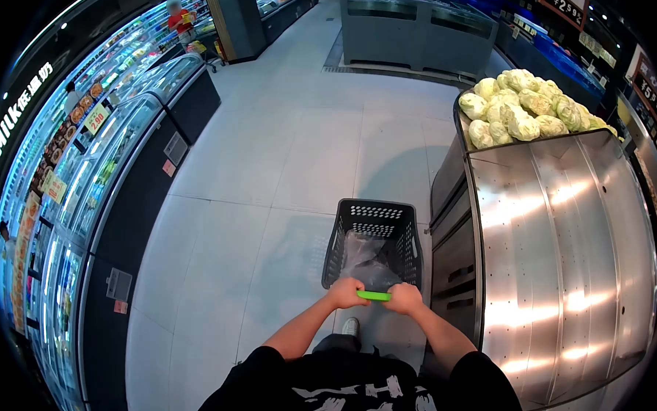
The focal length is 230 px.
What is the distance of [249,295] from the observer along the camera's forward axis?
1449 mm

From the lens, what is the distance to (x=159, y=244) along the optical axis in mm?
1686

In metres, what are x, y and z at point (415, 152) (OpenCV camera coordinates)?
(0.798, -0.485, 1.927)

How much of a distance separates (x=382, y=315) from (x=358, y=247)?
483 mm

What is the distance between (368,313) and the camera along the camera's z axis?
130.2 centimetres

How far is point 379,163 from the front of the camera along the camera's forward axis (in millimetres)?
1905

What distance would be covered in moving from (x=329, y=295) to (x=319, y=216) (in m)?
1.18

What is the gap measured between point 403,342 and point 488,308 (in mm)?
862

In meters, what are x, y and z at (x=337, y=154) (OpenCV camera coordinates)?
(0.081, -0.449, 1.978)

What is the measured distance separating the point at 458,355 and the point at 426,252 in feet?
3.82

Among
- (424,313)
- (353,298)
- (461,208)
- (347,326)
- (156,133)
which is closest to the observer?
(424,313)

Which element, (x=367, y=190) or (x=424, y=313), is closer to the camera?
(x=424, y=313)

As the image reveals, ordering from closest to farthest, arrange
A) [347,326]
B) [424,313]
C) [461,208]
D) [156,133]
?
[424,313]
[461,208]
[347,326]
[156,133]

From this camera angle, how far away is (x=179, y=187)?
2.05 metres

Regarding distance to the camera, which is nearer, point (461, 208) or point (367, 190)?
point (461, 208)

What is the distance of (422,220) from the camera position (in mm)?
1608

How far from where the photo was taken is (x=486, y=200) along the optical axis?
0.73 meters

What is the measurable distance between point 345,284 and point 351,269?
2.270ft

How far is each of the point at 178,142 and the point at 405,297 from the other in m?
2.67

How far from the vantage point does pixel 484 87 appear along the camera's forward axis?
2.987 ft

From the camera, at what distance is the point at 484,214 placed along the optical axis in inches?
27.75

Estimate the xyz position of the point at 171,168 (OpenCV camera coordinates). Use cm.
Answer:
(-173.3, -40.3, 202.6)

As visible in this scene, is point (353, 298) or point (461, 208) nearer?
point (353, 298)
